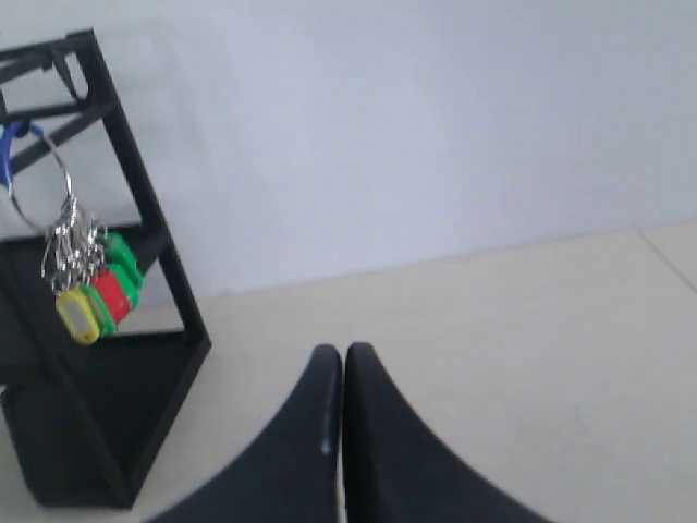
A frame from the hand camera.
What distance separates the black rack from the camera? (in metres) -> 0.472 meters.
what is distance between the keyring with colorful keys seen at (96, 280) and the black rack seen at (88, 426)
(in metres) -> 0.132 meters.
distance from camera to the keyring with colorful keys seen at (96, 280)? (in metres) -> 0.449 meters.
